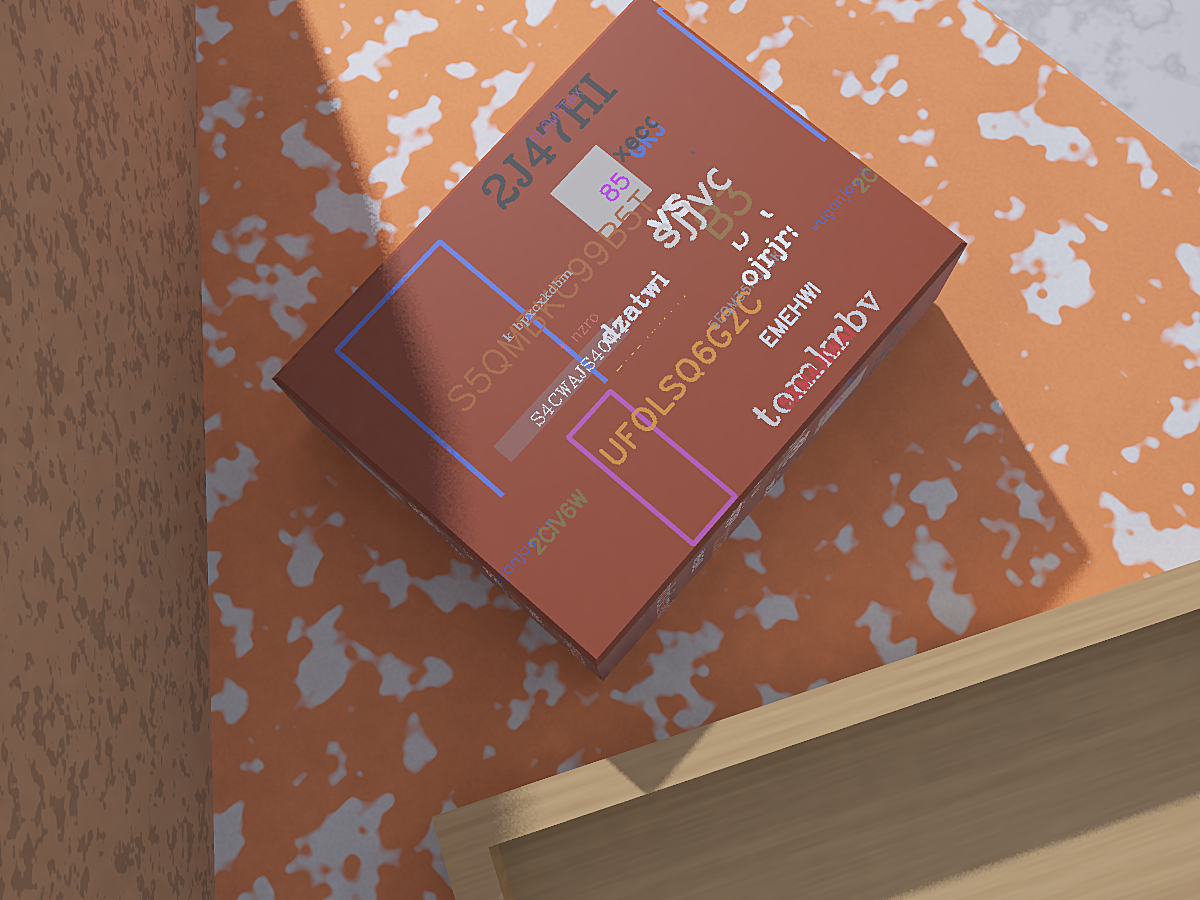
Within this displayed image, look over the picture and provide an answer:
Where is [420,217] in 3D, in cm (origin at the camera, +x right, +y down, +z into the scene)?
(-3.2, -4.2, 26.8)

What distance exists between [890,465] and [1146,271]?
58mm

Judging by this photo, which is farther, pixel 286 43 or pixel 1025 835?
pixel 286 43

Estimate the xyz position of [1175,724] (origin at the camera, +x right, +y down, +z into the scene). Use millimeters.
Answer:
(93, 44, 240)

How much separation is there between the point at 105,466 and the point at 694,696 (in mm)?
101

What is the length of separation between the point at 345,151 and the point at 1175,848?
18.5cm

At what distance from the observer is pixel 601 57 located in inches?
9.57

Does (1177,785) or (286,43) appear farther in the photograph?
(286,43)

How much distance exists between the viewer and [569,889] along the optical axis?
23.7 cm

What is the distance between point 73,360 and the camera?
0.200 meters

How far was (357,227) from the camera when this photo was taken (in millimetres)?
268

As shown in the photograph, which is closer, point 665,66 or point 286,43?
point 665,66

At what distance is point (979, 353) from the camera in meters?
0.259

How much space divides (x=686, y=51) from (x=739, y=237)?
0.110ft

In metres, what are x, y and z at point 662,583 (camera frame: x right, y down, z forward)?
(0.009, 0.020, 0.223)

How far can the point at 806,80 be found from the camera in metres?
0.272

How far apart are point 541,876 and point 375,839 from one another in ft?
0.093

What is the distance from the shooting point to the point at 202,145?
10.74 inches

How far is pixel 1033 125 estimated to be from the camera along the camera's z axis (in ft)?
0.879

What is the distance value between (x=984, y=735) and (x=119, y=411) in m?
0.144

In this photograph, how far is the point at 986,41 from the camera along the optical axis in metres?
0.272
